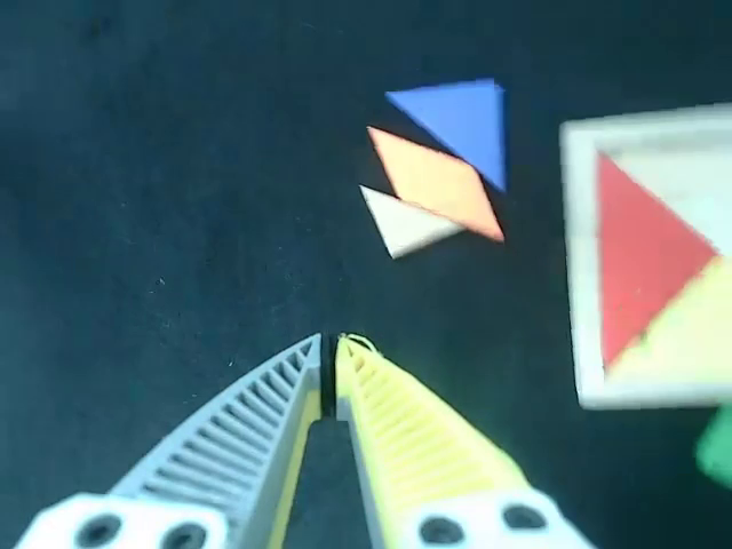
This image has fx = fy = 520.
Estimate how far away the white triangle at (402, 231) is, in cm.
23.6
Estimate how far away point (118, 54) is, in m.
0.254
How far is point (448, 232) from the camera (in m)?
0.237
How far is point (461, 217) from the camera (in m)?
0.236
